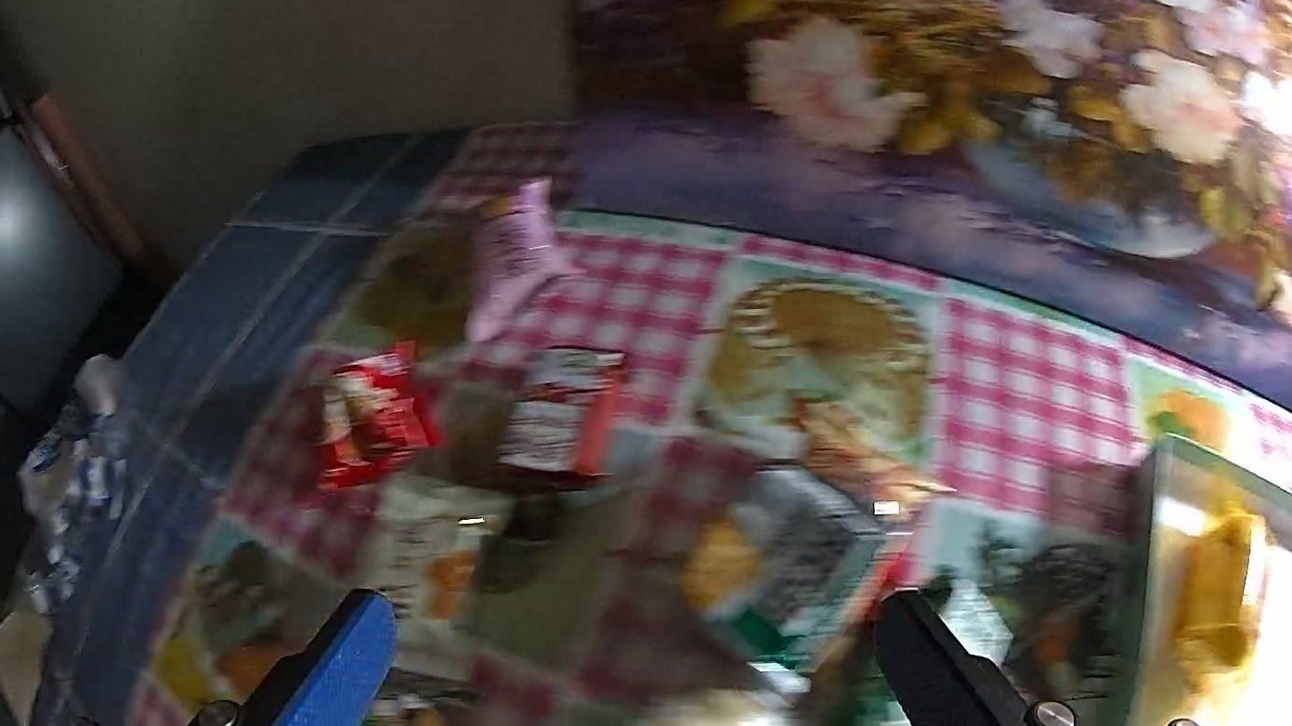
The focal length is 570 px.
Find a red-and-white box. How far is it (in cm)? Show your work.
Pixel: (565, 410)
Opposite edges: (517, 398), (612, 421)
Size in the image = sqrt((612 - 517)^2 + (421 - 398)^2) = 98 px
Real size ≈ 4.5 cm
Distance from the camera = focal length * real size / size in the image = 570 * 4.5 / 98 = 26.2 cm
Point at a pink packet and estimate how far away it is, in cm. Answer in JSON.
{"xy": [512, 252], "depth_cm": 29.4}
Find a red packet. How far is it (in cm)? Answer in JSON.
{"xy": [370, 410], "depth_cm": 24.9}
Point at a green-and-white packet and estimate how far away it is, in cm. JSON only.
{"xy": [783, 565], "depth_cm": 17.0}
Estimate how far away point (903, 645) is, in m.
0.092
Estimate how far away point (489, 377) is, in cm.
29.9
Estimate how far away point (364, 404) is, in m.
0.250
